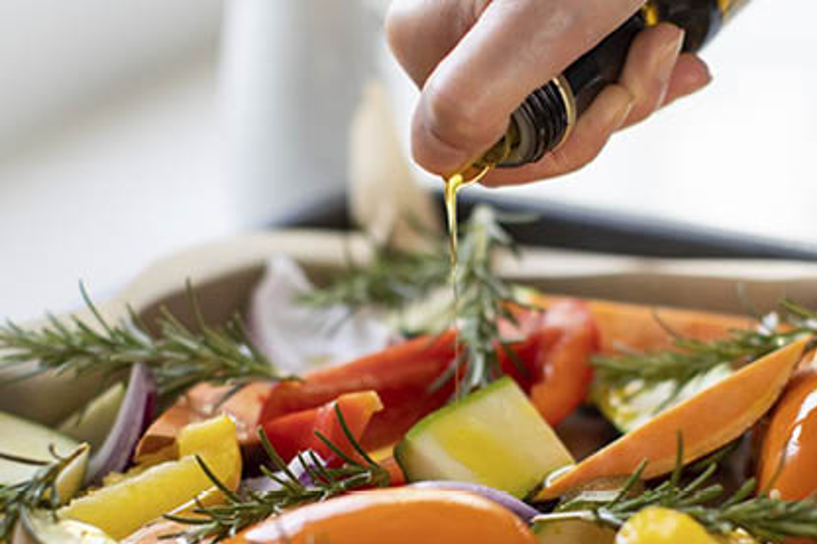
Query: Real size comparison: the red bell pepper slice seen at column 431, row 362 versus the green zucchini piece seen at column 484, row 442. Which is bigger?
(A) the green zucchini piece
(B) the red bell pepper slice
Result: (B) the red bell pepper slice
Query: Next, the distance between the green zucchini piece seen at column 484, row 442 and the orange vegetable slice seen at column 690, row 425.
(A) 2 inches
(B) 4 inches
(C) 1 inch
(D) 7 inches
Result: (A) 2 inches
